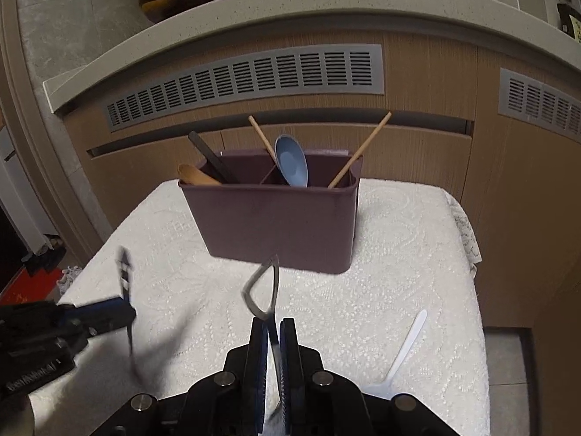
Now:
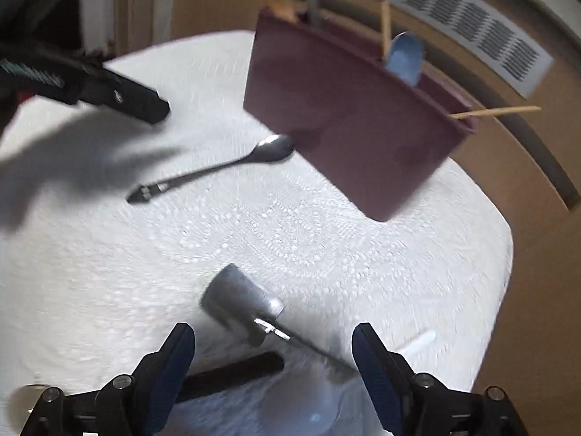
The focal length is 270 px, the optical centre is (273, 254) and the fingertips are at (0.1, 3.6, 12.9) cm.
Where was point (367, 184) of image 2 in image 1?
[321, 257]
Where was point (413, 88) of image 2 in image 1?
[306, 188]
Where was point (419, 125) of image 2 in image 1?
[323, 204]
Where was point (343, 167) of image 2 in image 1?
[300, 256]
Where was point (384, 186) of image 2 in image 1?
[331, 251]
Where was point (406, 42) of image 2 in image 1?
[284, 142]
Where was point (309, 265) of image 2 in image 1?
[320, 330]
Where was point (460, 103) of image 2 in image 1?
[341, 156]
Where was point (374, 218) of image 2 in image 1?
[340, 272]
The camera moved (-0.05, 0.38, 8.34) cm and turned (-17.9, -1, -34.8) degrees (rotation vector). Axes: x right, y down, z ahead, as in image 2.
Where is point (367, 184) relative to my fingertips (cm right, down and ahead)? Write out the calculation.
Match in image 1: (321, 257)
Lens distortion: too large to triangulate
Depth by eye ~ 18.1 cm
Right of the camera ~ 6.8 cm
Down from the camera ~ -5.0 cm
From the fingertips = (right, down, depth) - fingertips = (6.8, -5.0, 18.1) - (0.1, 3.6, 12.9) = (6.7, -8.6, 5.2) cm
If I closed now, would that point be between the fingertips? no
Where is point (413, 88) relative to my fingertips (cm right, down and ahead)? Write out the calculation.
Match in image 1: (306, 188)
Lens distortion: too large to triangulate
Depth by eye ~ 11.6 cm
Right of the camera ~ 8.0 cm
Down from the camera ~ -9.4 cm
From the fingertips = (right, down, depth) - fingertips = (8.0, -9.4, 11.6) - (0.1, 3.6, 12.9) = (7.9, -13.0, -1.3) cm
If I closed now, would that point be between the fingertips? no
